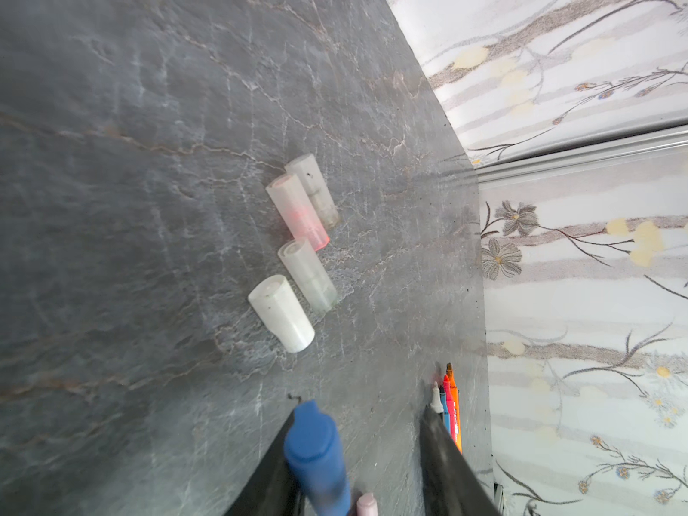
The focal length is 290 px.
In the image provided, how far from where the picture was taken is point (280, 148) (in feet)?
0.468

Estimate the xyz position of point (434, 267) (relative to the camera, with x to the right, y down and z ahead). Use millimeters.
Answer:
(109, 10, 337)

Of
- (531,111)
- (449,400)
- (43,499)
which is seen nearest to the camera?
(43,499)

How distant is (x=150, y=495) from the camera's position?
9.1 cm

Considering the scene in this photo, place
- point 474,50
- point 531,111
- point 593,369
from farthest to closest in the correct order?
point 593,369, point 531,111, point 474,50

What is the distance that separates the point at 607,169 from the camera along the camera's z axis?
1.952 ft

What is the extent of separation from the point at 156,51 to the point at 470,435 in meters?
0.542

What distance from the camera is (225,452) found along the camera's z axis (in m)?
0.110

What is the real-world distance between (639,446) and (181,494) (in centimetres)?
83.9

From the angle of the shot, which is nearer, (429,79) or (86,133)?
(86,133)

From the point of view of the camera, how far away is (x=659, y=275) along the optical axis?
53.9 centimetres

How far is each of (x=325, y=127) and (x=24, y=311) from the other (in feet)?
0.485

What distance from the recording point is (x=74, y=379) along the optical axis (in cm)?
7.8

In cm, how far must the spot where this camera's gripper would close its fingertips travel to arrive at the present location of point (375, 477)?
13.7

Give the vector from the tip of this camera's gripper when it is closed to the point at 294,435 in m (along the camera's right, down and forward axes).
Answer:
(-0.019, -0.006, -0.019)

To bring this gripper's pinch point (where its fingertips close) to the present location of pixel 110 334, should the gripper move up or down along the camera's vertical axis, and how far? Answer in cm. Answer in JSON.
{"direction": "up", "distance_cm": 3.0}

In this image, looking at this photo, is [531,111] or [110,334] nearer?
[110,334]

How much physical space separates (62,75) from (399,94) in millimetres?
258

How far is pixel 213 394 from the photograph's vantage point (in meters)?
0.108

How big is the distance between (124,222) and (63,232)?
0.013 meters

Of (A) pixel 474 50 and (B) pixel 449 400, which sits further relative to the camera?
(A) pixel 474 50

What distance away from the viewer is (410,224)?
0.935ft

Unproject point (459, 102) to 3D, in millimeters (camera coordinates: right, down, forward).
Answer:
(199, -249, 478)

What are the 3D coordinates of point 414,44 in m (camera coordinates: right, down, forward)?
(0.092, -0.257, 0.362)

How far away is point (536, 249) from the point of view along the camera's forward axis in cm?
66.4

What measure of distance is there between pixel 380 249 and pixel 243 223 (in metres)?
0.125

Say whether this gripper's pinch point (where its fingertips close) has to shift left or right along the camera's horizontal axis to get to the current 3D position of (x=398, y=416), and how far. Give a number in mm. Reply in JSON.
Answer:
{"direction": "right", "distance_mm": 38}
